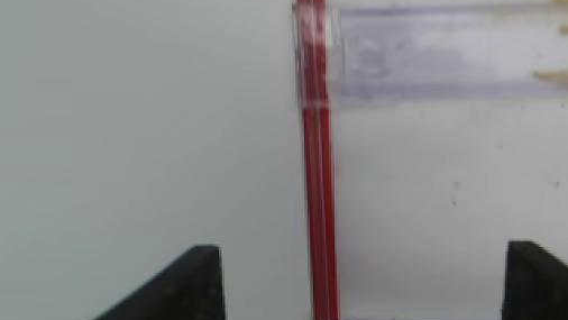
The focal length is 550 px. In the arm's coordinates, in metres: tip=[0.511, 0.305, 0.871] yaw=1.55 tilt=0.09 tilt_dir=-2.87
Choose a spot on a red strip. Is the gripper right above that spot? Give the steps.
Red strip: at (317, 194)
Going straight down, the gripper lands at: (366, 153)
Offset right in the image ≈ -0.021 m
Offset up in the image ≈ -0.018 m
Image right, in the arm's axes = (cos(yaw), sin(yaw)) = (cos(1.55), sin(1.55)) = (0.021, 1.000)
Image up, in the arm's axes = (-sin(yaw), cos(yaw)) = (-1.000, 0.021)
Move = offset right × image right + offset up × image up = -0.021 × (0.021, 1.000) + (-0.018) × (-1.000, 0.021) = (0.018, -0.021) m
Goal = tip + move = (0.511, 0.305) + (0.018, -0.021) = (0.529, 0.284) m
Length of the move = √(0.018² + (-0.021)²) = 0.028 m
Lined up (within 0.02 m)? 0.028 ≥ 0.02, so no
